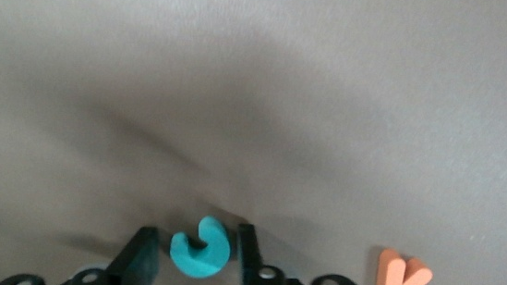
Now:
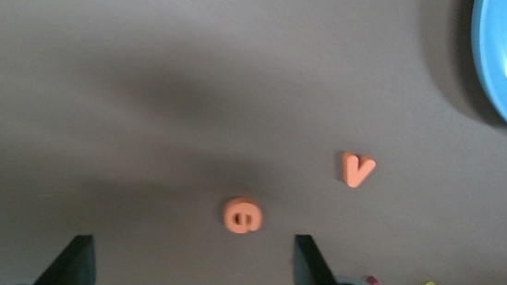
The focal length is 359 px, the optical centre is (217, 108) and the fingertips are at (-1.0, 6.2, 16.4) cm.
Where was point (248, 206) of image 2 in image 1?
out of view
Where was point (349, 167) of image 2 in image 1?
[390, 276]
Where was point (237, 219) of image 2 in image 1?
out of view
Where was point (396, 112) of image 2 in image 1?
[476, 197]
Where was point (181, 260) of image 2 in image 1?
out of view
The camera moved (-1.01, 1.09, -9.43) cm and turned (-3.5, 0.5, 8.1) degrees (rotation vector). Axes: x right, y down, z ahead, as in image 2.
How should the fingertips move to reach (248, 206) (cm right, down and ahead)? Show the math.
Same point in image 1: out of view, so can't triangulate
Depth by eye ≈ 25.4 cm
Right of the camera = (x - centre x) · depth / focal length = (248 - 217) · 25.4 / 359 = 2.2 cm
Down from the camera = (y - centre y) · depth / focal length = (206 - 108) · 25.4 / 359 = 6.9 cm
Offset = (right, down, depth) - fingertips = (2.2, 6.9, 25.4) - (-1.0, 6.2, 16.4) = (3.2, 0.7, 9.0) cm
Would closing now pinch that exact spot? no
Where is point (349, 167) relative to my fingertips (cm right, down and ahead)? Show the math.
Same point in image 1: (390, 276)
Lens distortion: small
Without the rotation = (390, 276) rotated by (3.5, -0.5, -8.1) degrees = (402, 225)
Parallax in y = 225 - 167 = 58 px
Pixels from centre = 225 - 108 = 117 px
Depth = (focal length · move down - pixels from centre · move ahead) / parallax = (359 · 1.09 - 117 · (-9.43)) / 58 = (391.31 - (-1103.31)) / 58 = 1494.62 / 58 = 25.8 cm
Right of the camera = (x - centre x) · depth / focal length = (349 - 217) · 25.8 / 359 = 9.5 cm
Down from the camera = (y - centre y) · depth / focal length = (167 - 108) · 25.8 / 359 = 4.2 cm
Offset = (right, down, depth) - fingertips = (9.5, 4.2, 25.8) - (-1.0, 6.2, 16.4) = (10.5, -2.0, 9.4) cm
Would closing now pinch that exact spot? no
